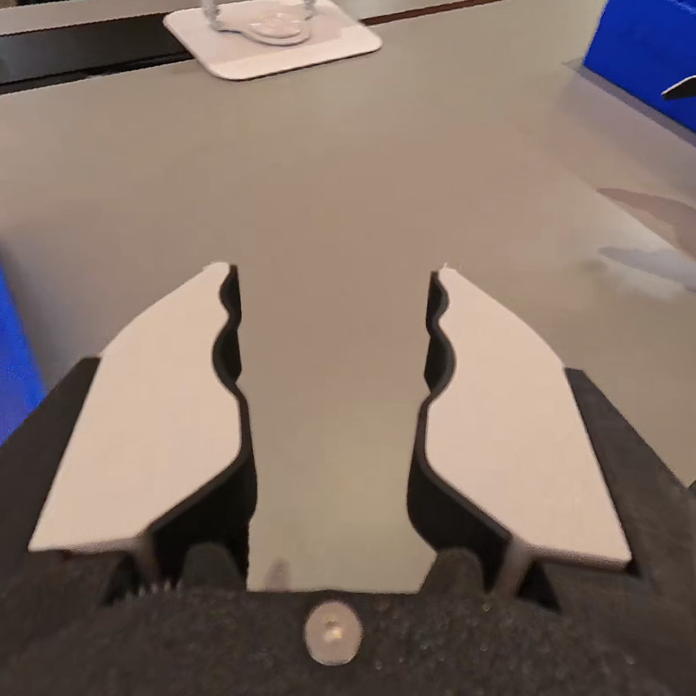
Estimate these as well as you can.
Q: Now find how far the smooth grey table at (x=323, y=168) is from the spot at pixel (x=126, y=331).
A: ~36cm
Q: Now find how far the spot at pixel (x=394, y=285) is from the spot at pixel (x=38, y=42).
A: ~47cm
Q: Now find how far the spot at pixel (x=179, y=435) is from the spot at pixel (x=448, y=5).
A: ~80cm
Q: Now find how far the spot at pixel (x=584, y=79) is from the spot at pixel (x=420, y=238).
A: ~40cm
Q: Say which is more distant from the camera: the smooth grey table at (x=323, y=168) or the spot at pixel (x=448, y=5).
A: the spot at pixel (x=448, y=5)
Q: Please tell me the depth of the spot at pixel (x=179, y=435) as seen from the camera.
A: ~8cm
Q: If I'm looking through this camera, how far away is the spot at pixel (x=584, y=79)?
A: ~58cm
